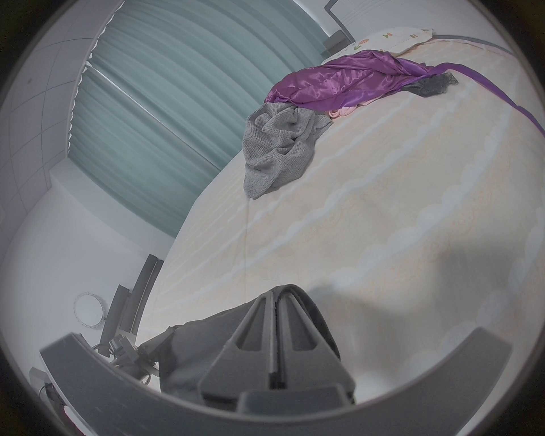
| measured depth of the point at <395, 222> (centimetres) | 9 |
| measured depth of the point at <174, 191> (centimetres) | 169 |
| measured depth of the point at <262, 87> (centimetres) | 103 |
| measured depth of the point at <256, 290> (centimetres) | 16 |
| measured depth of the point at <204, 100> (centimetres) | 105 |
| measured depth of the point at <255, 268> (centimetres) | 18 |
